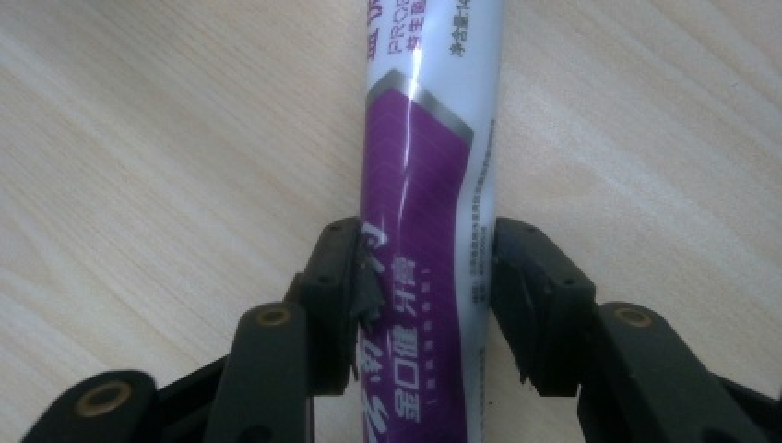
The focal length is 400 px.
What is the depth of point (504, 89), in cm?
11.8
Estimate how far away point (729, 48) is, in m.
0.111
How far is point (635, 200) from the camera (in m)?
0.116
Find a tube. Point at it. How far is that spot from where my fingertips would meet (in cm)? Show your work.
Where the fingertips would meet: at (422, 244), depth ≈ 11.2 cm
Tube: at (432, 41), depth ≈ 7.8 cm
Forward = object depth - fingertip depth = 7.8 - 11.2 = -3.4 cm
Right of the fingertips ≈ -0.1 cm
Down from the fingertips ≈ -4.2 cm
Total distance = √(forward² + right² + down²) = √((-3.4)² + (-0.1)² + (-4.2)²) = 5.4 cm
